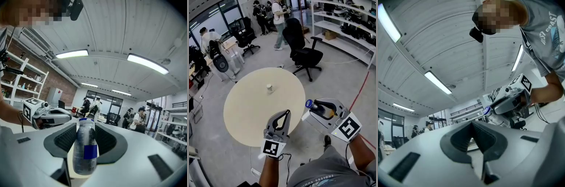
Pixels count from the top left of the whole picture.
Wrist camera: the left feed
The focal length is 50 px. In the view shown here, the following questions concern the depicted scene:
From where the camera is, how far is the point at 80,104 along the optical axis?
209.65 inches

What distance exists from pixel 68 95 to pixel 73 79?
1560 millimetres

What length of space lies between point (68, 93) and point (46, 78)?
2.383m

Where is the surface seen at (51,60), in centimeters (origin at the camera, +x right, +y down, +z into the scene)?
(-199.5, -166.5, 201.5)

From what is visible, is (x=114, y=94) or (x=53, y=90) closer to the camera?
(x=53, y=90)

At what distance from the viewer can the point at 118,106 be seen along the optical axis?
195.97 inches

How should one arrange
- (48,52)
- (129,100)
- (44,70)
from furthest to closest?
(129,100) → (44,70) → (48,52)

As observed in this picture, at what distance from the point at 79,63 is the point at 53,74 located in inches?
69.30

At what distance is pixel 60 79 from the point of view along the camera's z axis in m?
3.403

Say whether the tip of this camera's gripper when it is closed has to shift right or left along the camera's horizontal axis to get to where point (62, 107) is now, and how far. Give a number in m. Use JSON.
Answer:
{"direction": "left", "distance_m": 1.574}

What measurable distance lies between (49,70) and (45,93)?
4.259ft

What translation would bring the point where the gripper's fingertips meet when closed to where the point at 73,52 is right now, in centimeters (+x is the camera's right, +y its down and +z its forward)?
(-52.6, -127.5, 126.3)

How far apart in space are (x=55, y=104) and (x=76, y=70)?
2431 mm

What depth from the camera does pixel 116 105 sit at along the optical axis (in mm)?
5019

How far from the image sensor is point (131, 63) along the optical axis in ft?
5.334

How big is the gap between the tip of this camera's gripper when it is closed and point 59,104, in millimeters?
3043

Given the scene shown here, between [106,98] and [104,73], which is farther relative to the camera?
[106,98]

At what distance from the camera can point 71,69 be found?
3.126 m

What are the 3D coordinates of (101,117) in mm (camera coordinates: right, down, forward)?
(502, 1347, 2953)

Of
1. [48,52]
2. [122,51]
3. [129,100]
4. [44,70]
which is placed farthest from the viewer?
[129,100]

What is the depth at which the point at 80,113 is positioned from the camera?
16.752ft

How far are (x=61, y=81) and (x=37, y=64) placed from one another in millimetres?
1909

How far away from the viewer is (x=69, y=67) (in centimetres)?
299.3

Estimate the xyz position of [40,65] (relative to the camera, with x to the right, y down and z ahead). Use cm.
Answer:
(-252.2, -142.3, 180.8)

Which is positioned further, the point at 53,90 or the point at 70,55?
the point at 53,90

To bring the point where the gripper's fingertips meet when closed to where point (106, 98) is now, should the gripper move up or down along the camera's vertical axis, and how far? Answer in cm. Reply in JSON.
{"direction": "down", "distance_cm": 44.1}

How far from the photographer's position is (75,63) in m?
2.482
